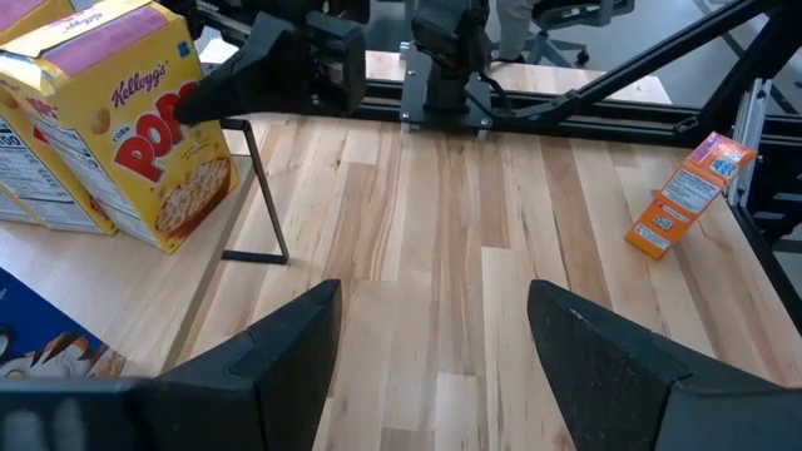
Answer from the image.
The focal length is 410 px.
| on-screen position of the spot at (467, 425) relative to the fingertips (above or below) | below |
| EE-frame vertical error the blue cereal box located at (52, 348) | down: 1.9 inches |
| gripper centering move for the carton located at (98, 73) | left: 5.6 inches, up: 2.3 inches |
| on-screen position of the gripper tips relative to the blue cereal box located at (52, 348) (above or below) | above |
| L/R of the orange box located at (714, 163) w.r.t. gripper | right |
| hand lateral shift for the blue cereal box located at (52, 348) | left: 6.1 inches |
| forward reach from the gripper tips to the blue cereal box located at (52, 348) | 1.6 inches |
